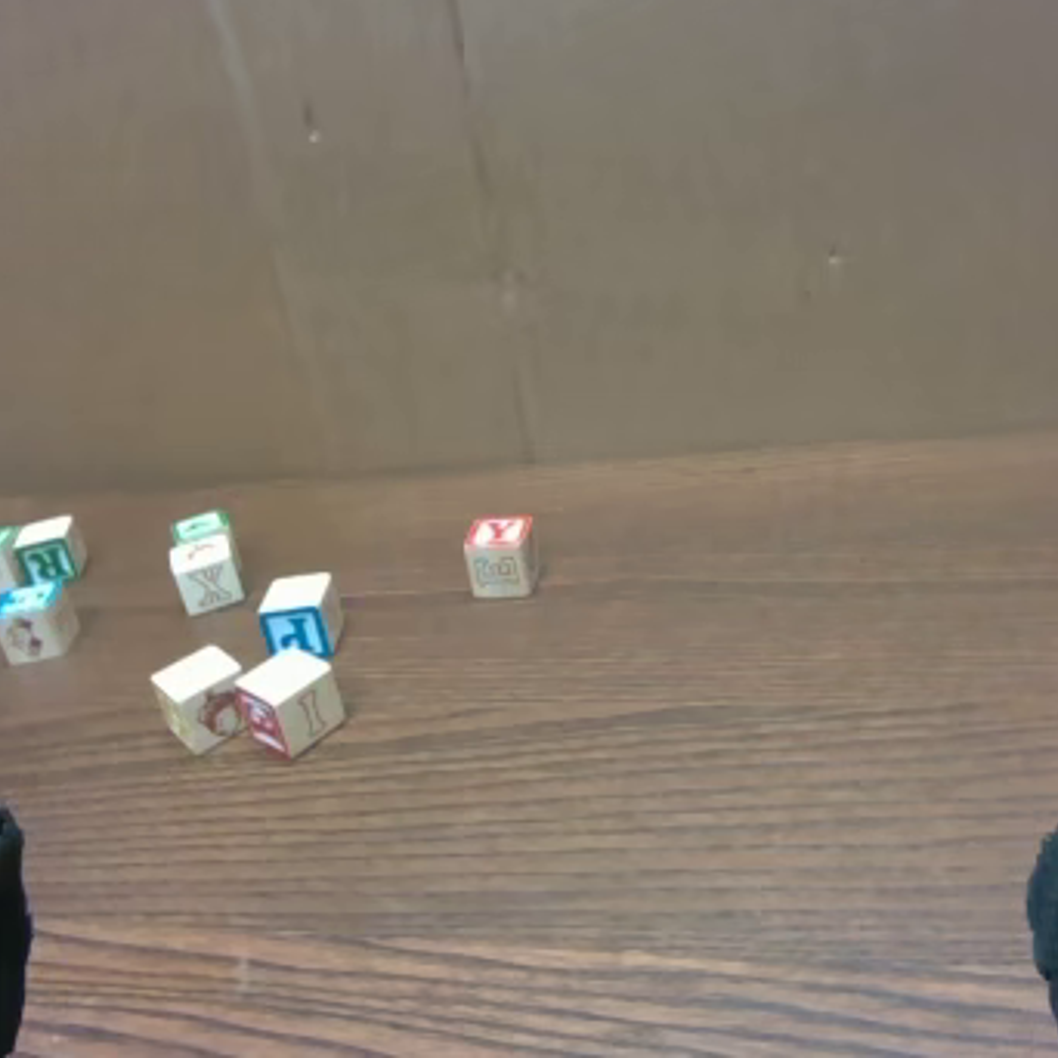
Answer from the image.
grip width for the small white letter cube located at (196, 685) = 32 millimeters.
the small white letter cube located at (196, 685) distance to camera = 425 millimeters.
